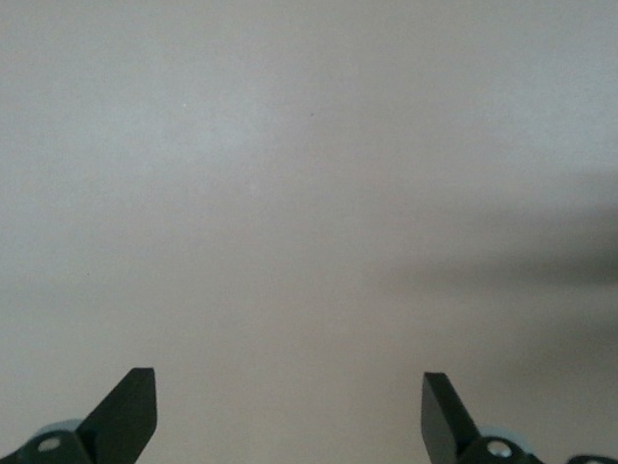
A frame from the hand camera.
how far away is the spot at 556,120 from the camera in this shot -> 21.9 in
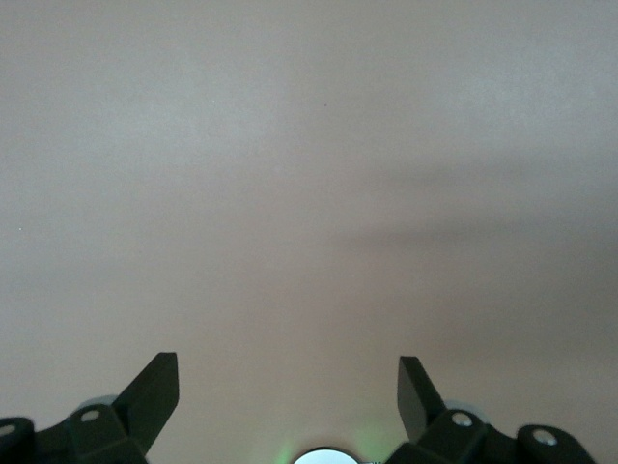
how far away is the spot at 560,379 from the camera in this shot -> 25.9 in
